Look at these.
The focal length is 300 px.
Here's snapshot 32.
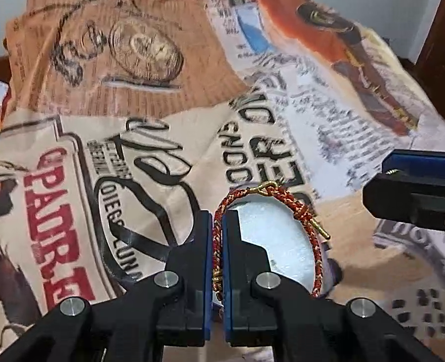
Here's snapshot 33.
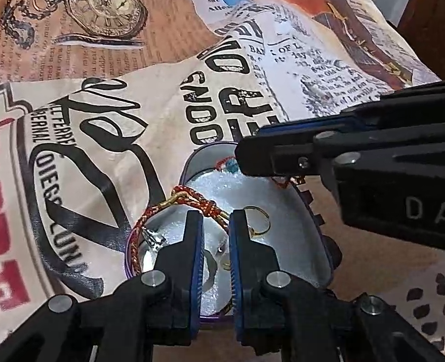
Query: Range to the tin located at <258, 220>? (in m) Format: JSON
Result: {"value_m": 0.162}
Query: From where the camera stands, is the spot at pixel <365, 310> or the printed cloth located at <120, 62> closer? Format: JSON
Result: {"value": "spot at pixel <365, 310>"}
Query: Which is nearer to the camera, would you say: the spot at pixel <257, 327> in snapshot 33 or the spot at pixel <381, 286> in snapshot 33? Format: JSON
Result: {"value": "spot at pixel <257, 327> in snapshot 33"}
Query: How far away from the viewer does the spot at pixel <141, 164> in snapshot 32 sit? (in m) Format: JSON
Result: {"value_m": 0.264}
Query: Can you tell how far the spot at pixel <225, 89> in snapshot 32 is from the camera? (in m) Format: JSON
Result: {"value_m": 0.452}
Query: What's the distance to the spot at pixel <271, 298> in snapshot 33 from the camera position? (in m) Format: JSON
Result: {"value_m": 0.078}
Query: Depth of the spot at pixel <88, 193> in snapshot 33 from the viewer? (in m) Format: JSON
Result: {"value_m": 0.166}
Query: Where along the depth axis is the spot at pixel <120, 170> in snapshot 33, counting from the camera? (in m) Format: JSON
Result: {"value_m": 0.177}
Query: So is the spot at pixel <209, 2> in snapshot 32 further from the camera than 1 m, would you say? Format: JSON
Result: {"value": false}
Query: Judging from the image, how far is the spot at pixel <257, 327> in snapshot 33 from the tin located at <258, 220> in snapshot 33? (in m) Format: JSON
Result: {"value_m": 0.094}
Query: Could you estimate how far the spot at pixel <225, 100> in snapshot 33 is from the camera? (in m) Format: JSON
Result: {"value_m": 0.226}
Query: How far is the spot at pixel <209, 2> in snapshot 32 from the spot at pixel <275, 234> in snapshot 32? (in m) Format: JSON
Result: {"value_m": 0.632}
